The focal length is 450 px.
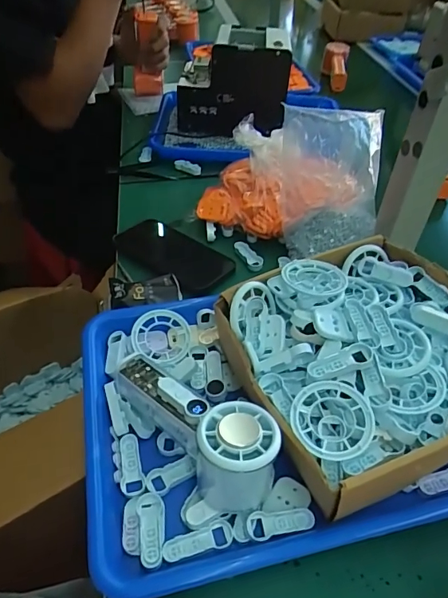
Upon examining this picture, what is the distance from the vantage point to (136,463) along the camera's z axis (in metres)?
0.36

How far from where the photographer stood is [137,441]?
0.37 meters

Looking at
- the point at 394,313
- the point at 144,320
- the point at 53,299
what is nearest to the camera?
the point at 394,313

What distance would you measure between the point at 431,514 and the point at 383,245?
0.23 meters

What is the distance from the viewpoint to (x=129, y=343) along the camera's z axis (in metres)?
0.44

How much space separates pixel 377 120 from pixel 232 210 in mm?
192

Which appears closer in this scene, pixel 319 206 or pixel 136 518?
pixel 136 518

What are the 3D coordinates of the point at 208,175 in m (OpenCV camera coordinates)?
(-0.024, -0.186, 0.680)

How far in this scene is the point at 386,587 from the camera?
31.1 centimetres

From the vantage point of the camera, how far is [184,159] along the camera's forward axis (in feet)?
2.27

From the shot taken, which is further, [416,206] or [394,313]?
[416,206]

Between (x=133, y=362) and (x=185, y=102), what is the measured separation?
51.0 centimetres

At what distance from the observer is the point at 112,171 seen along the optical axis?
677mm

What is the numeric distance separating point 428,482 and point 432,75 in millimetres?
333

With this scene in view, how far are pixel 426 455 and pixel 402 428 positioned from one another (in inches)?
0.99

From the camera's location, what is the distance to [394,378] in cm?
34.3

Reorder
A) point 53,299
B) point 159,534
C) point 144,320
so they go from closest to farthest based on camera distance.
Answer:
1. point 159,534
2. point 144,320
3. point 53,299

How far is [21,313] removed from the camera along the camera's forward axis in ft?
2.54

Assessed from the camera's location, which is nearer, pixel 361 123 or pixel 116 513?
pixel 116 513

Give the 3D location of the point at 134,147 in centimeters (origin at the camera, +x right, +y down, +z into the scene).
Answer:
(-14.3, -24.1, 71.8)

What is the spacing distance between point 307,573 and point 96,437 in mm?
192

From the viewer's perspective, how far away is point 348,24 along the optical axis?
1114 millimetres

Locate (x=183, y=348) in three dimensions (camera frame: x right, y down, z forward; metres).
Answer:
(-0.039, 0.048, 0.435)
